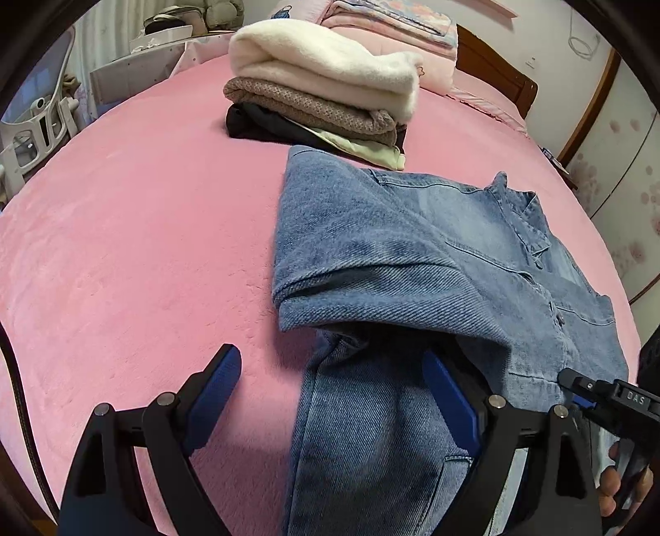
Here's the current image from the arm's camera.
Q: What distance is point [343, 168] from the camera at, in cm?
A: 19.2 centimeters.
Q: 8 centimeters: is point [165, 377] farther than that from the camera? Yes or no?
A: Yes.
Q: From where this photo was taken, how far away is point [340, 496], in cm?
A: 10.1 centimeters.
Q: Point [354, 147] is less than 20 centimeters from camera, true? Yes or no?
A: No.
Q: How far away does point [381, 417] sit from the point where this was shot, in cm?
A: 12.9 centimeters.
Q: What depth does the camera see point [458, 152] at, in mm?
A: 435 millimeters.
